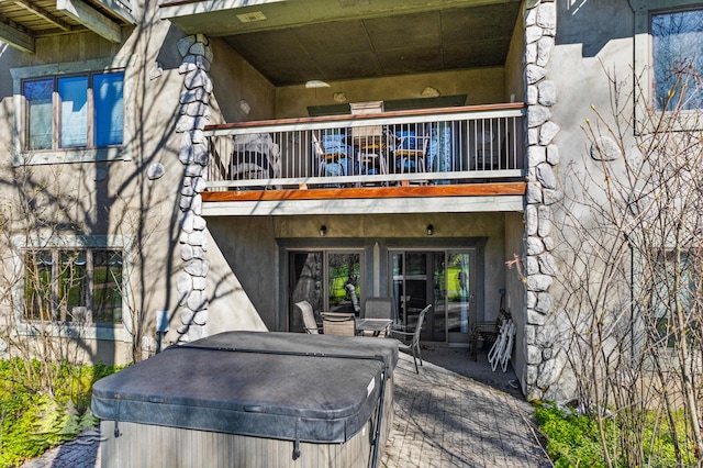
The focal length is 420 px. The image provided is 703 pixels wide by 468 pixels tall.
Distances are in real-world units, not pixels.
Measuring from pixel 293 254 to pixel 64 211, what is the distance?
4.51 metres

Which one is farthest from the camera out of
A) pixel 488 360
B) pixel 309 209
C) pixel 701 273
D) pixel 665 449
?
pixel 488 360

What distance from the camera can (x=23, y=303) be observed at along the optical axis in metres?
7.52

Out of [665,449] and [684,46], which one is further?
[684,46]

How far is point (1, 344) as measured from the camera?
771cm

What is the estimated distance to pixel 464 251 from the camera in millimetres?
8836

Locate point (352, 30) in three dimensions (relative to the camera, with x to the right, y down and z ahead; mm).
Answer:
(9, -3492, 7117)

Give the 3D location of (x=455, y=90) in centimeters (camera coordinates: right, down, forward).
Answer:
(220, -304, 880)

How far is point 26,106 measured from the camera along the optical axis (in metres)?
7.58

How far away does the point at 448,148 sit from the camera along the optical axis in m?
8.87

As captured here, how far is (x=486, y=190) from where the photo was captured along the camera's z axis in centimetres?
579

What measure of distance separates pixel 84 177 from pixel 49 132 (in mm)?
1196

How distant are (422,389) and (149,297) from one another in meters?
4.63

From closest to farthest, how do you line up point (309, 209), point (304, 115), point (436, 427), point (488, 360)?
1. point (436, 427)
2. point (309, 209)
3. point (488, 360)
4. point (304, 115)

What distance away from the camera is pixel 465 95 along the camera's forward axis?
8750 millimetres

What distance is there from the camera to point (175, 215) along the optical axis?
6.81 meters

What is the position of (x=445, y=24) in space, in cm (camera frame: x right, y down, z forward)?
(157, -350, 694)

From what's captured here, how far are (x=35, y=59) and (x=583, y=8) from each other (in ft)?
29.6

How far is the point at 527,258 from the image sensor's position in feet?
18.6

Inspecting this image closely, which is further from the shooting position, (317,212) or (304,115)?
(304,115)

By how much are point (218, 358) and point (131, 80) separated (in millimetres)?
5496

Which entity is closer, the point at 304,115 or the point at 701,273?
the point at 701,273

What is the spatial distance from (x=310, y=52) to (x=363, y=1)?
6.99 ft
